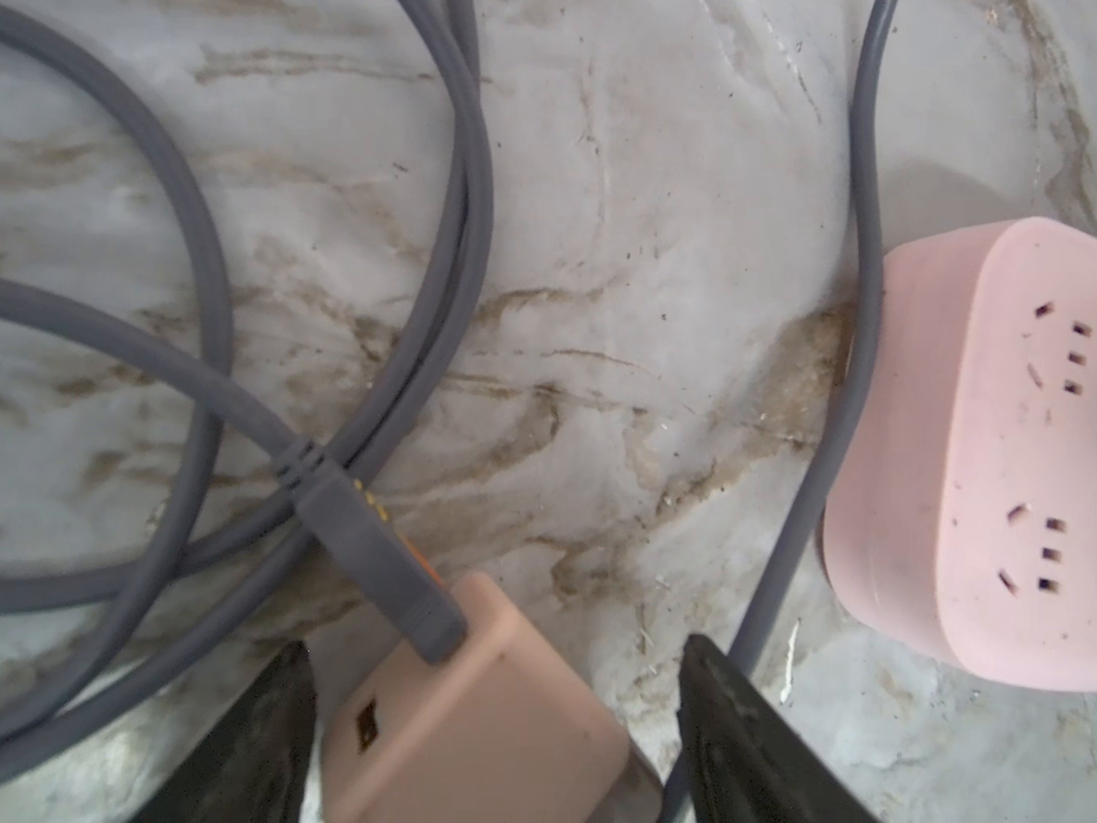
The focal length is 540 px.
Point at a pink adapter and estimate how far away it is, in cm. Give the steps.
Location: (1007, 551)
Edge pixels: (975, 673), (1080, 233)
Apparent span = √((1080 − 975)² + (673 − 233)²) = 452 px
True span ≈ 9.5 cm
Distance = focal length × true span / apparent span = 540 × 9.5 / 452 = 11.3 cm
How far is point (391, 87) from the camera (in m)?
0.101
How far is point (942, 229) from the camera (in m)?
0.152
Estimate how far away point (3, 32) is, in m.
0.080
